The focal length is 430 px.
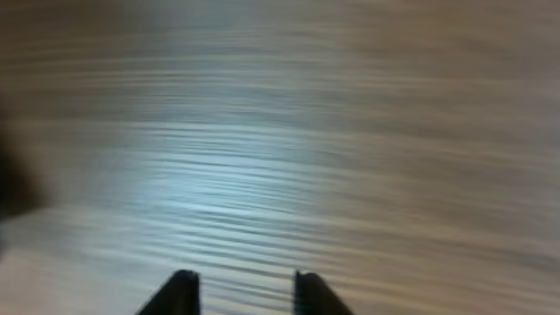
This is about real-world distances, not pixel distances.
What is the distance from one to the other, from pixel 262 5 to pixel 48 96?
106mm

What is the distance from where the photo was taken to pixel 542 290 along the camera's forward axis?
0.444 ft

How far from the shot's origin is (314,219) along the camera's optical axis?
0.500 feet

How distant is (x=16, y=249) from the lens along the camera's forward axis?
0.783ft

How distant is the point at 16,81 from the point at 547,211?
7.84 inches

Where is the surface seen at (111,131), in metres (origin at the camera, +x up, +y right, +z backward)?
(0.011, -0.068, -0.167)

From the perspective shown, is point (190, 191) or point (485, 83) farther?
point (190, 191)

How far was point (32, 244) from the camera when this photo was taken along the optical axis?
0.23m

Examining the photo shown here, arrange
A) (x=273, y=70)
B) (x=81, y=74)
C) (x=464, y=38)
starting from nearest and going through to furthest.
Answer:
(x=464, y=38) → (x=273, y=70) → (x=81, y=74)

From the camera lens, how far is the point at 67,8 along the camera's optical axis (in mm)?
147

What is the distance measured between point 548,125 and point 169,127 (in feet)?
0.39

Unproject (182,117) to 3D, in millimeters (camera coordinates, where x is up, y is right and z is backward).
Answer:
(14, -35, -152)

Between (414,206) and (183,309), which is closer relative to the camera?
(183,309)

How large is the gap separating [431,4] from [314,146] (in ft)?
0.18

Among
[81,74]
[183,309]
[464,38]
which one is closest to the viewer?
[183,309]

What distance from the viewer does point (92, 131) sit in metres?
0.17

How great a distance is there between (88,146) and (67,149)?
0.045ft

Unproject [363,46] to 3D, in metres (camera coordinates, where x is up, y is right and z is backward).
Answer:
(0.031, 0.023, -0.119)

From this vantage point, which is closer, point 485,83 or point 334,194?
point 485,83

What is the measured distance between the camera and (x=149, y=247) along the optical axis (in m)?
0.19

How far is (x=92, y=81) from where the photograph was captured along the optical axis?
0.16 m

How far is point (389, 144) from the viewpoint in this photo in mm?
130

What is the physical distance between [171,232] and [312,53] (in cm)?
10.2
